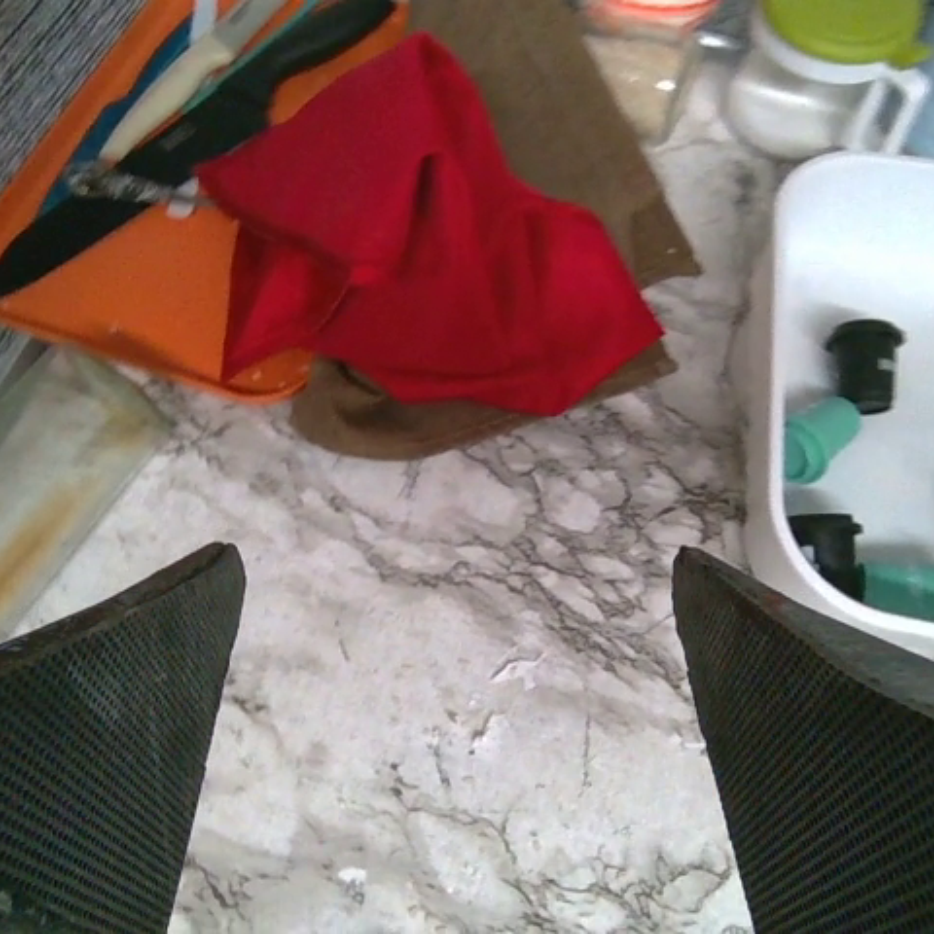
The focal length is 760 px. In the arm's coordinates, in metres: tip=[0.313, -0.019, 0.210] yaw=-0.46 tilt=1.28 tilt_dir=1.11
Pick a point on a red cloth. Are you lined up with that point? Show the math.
Red cloth: at (395, 253)
Going straight down, the gripper lands at: (436, 693)
Gap right in the image ≈ -0.017 m
Gap up in the image ≈ 0.142 m
Image right, in the arm's axes = (cos(yaw), sin(yaw)) = (cos(-0.46), sin(-0.46)) = (0.896, -0.444)
Image up, in the arm's axes = (-sin(yaw), cos(yaw)) = (0.444, 0.896)
Move = gap right * image right + gap up * image up = -0.017 * (0.896, -0.444) + 0.142 * (0.444, 0.896) = (0.048, 0.135) m
New position = tip + move = (0.313, -0.019) + (0.048, 0.135) = (0.361, 0.116) m
Distance to move = sqrt(0.048^2 + 0.135^2) = 0.143 m
Lined up (within 0.02 m)? 0.143 >= 0.02, so no
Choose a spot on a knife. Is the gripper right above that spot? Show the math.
Knife: at (232, 115)
Going straight down, the gripper lands at: (436, 693)
Gap right in the image ≈ -0.130 m
Gap up in the image ≈ 0.339 m
Image right, in the arm's axes = (cos(yaw), sin(yaw)) = (cos(-0.46), sin(-0.46)) = (0.896, -0.444)
Image up, in the arm's axes = (-sin(yaw), cos(yaw)) = (0.444, 0.896)
Move = gap right * image right + gap up * image up = -0.130 * (0.896, -0.444) + 0.339 * (0.444, 0.896) = (0.034, 0.361) m
New position = tip + move = (0.313, -0.019) + (0.034, 0.361) = (0.347, 0.342) m
Distance to move = sqrt(0.034^2 + 0.361^2) = 0.363 m
Lined up (within 0.02 m)? 0.363 >= 0.02, so no
